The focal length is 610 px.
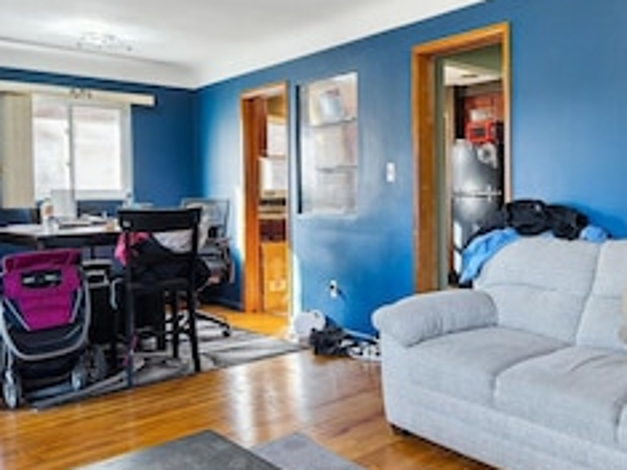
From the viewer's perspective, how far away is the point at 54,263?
4.05m

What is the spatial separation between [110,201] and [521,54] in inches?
188

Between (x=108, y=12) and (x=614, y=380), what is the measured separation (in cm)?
450

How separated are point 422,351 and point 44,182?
197 inches

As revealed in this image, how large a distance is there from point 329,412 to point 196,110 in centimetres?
462

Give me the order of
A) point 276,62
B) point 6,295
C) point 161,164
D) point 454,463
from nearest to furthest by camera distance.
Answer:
1. point 454,463
2. point 6,295
3. point 276,62
4. point 161,164

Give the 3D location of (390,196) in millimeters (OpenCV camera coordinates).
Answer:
(613, -289, 4435)

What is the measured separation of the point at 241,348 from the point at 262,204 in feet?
6.55

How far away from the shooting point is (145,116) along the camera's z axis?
7.01 metres

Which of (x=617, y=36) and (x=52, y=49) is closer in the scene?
(x=617, y=36)

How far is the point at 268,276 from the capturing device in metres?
6.44

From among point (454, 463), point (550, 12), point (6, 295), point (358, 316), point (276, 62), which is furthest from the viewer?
point (276, 62)

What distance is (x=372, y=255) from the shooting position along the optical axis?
4.68 meters

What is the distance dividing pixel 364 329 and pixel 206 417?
1.59 metres

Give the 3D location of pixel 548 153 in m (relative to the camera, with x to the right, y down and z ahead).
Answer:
(1.35, -0.47, 3.24)

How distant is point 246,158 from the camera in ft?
21.0

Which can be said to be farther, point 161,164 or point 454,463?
point 161,164

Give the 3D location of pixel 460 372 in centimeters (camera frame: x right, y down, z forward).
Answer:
(63, 56, 247)

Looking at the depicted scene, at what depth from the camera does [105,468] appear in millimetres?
1921

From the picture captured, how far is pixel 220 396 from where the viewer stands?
12.6 ft

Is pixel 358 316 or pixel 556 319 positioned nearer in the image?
pixel 556 319

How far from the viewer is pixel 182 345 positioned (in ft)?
17.3

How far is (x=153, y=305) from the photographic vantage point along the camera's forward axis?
5.01m
